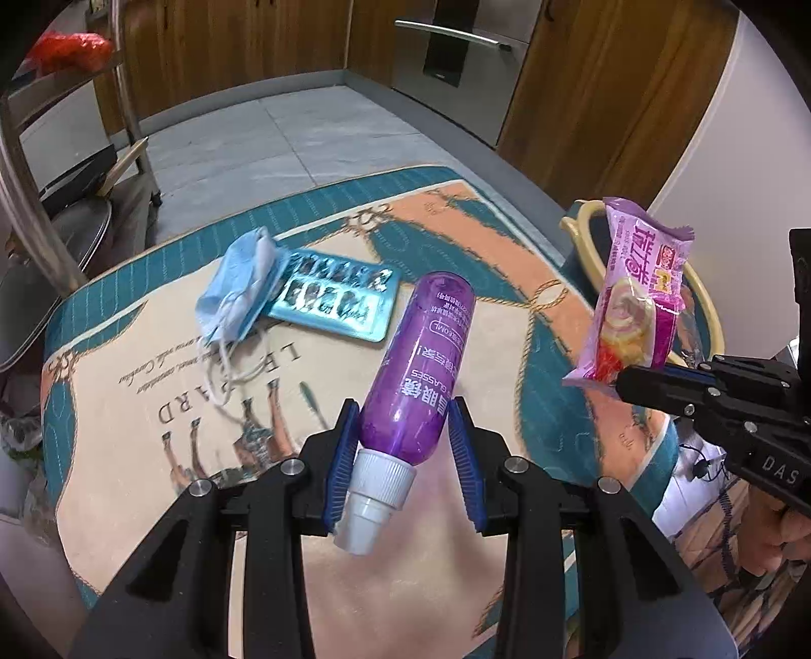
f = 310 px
If this photo were turned upside down, would the white cap located at (381,477) show up to the right or left of the blue face mask located at (246,280)?
Answer:
left
Suppose the blue face mask located at (246,280) slid a tiny bit left within the picture. Would its on-screen distance from the white cap located at (381,477) grow?
Answer:
yes
